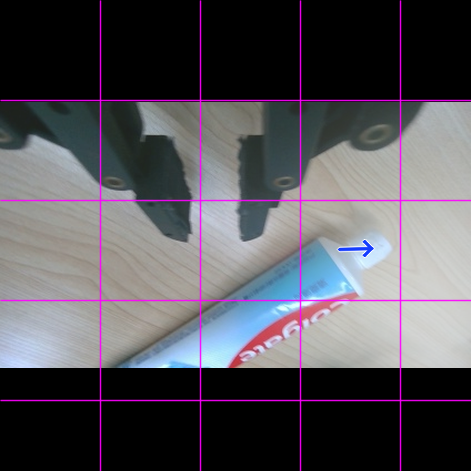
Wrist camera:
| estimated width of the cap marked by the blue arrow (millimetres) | 18 |
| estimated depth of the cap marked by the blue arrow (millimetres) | 124 |
